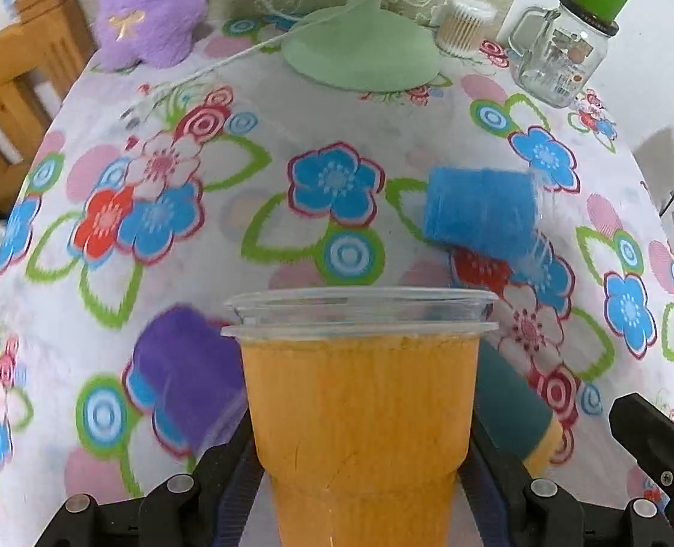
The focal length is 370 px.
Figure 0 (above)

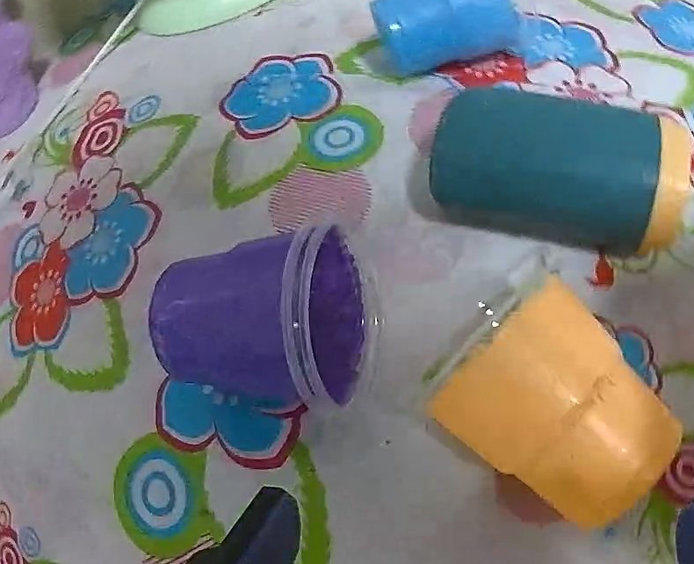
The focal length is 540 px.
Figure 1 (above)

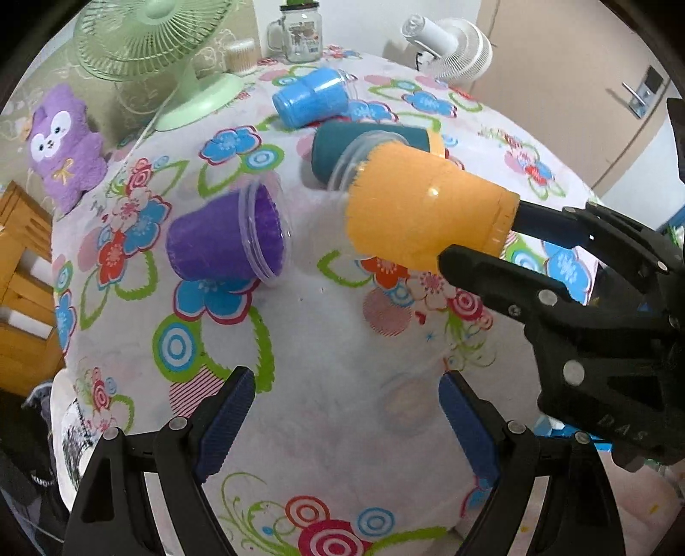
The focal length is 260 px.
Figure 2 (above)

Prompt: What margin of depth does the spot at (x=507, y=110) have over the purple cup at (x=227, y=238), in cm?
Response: 70.9

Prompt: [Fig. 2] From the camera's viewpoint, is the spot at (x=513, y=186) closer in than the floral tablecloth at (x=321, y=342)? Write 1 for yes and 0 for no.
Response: 0

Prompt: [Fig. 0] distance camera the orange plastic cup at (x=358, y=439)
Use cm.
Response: 7.2

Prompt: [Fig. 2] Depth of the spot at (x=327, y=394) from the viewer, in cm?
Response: 17.0

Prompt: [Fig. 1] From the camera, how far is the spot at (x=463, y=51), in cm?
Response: 29.0

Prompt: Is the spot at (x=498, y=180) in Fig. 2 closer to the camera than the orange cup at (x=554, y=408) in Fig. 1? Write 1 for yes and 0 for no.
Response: 0

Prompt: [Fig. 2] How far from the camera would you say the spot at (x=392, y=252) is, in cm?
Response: 12.0

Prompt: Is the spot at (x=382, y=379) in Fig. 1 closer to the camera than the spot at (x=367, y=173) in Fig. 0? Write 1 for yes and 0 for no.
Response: 1

